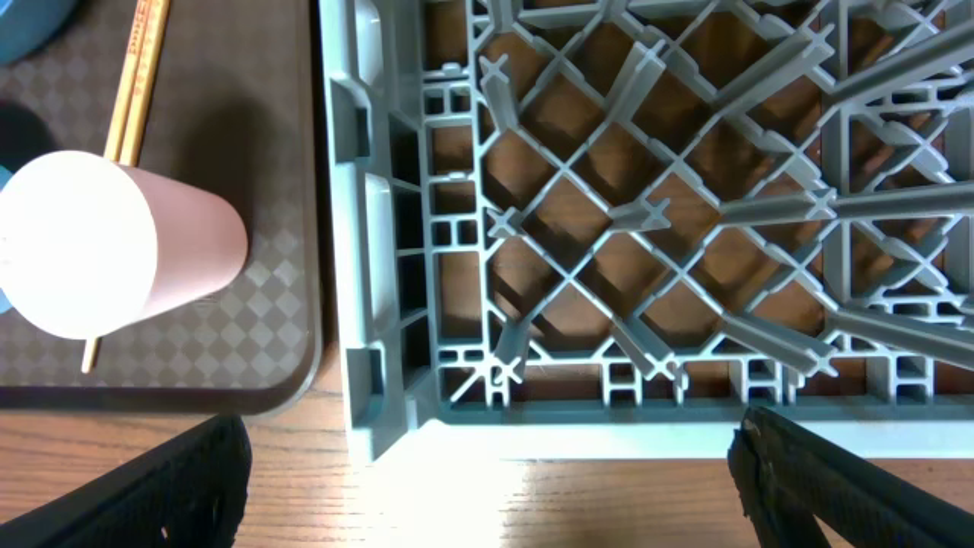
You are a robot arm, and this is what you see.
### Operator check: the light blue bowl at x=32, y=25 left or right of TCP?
left

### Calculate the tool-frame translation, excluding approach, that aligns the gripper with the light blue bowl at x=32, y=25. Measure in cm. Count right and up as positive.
(-24.0, 8.2)

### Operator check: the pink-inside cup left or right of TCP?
left

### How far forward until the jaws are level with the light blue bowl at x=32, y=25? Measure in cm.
21.7

